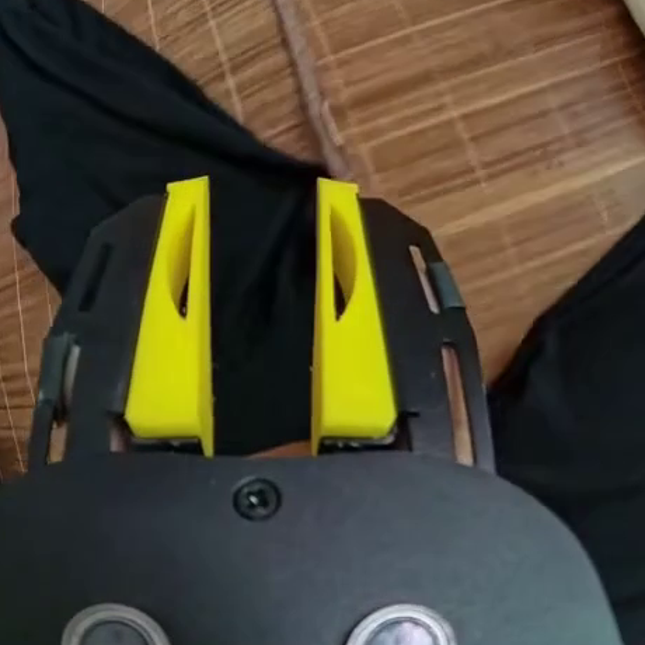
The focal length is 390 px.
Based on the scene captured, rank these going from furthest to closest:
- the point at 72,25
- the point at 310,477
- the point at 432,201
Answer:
the point at 72,25 > the point at 432,201 > the point at 310,477

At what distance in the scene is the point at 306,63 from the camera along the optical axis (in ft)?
0.98

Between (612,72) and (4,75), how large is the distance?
835 millimetres

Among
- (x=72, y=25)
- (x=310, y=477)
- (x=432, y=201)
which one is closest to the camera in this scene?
(x=310, y=477)

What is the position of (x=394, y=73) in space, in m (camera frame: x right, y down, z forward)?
(0.067, -0.203, 0.281)

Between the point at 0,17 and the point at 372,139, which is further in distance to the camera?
the point at 0,17

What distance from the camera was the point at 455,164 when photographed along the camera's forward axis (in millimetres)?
277

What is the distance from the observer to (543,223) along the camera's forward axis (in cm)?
26.4

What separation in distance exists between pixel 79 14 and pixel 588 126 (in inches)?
25.86

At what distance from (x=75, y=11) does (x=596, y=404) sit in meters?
0.77

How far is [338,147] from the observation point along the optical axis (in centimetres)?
29.7

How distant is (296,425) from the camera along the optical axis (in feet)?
1.04

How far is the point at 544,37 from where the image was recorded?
0.24 metres

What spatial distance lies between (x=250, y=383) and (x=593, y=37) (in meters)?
0.42

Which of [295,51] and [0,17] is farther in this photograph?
[0,17]

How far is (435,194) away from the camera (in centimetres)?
28.2

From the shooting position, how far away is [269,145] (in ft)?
1.04

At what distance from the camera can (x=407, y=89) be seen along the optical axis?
11.01 inches

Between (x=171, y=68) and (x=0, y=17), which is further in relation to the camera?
(x=0, y=17)

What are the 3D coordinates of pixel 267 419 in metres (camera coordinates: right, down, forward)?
(-0.044, 0.082, 0.327)

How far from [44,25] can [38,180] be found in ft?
0.91

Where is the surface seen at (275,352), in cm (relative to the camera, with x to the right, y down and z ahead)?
(-3.7, 2.5, 32.1)

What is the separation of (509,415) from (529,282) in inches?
3.75
